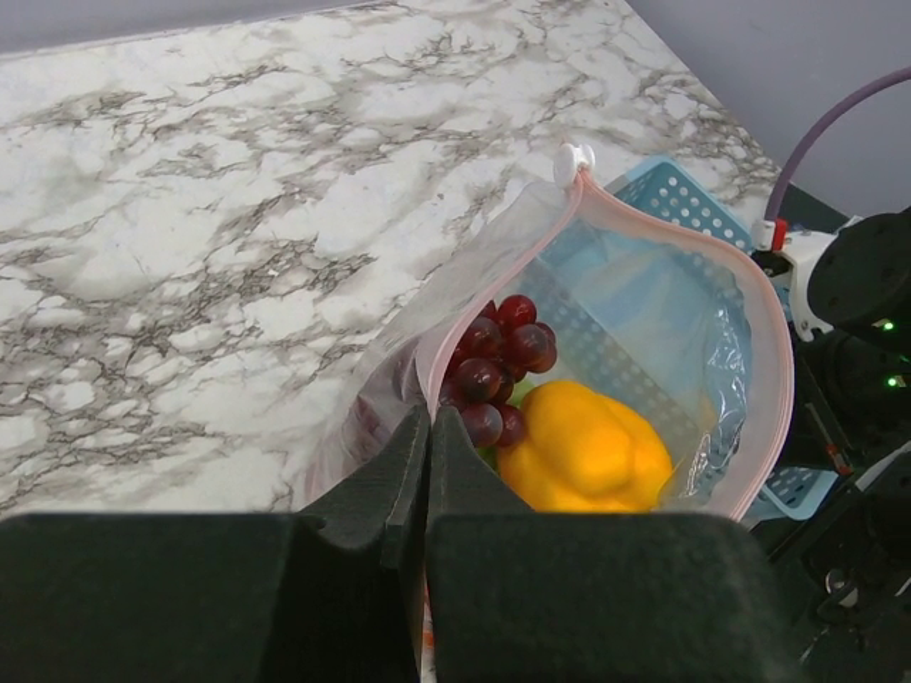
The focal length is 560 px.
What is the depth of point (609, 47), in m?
0.75
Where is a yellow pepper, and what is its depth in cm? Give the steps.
Position in the image: (590, 456)
Edge pixels: (526, 431), (658, 495)
Apparent size = √((658 − 526)² + (495 − 431)²) = 147 px
Real size ≈ 6.5 cm
Depth = focal length × real size ÷ apparent size = 560 × 6.5 ÷ 147 = 24.8 cm
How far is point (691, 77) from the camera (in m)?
0.76
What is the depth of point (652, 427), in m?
0.27
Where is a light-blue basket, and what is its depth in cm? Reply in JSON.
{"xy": [659, 188], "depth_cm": 56.2}
